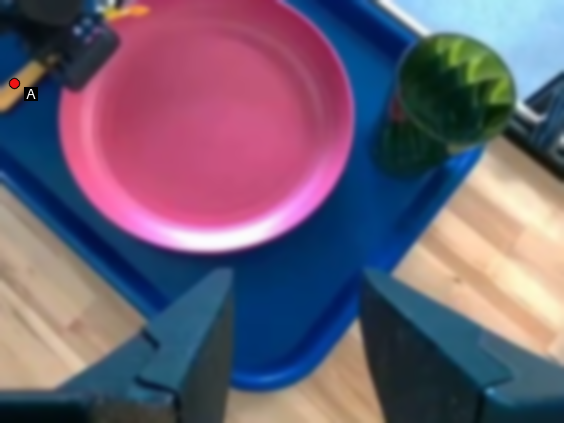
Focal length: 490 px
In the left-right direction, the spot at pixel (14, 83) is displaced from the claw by 23.4 cm left.
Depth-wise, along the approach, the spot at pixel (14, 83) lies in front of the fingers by 36.1 cm.
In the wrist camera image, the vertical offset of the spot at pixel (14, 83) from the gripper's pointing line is 0.3 cm up.
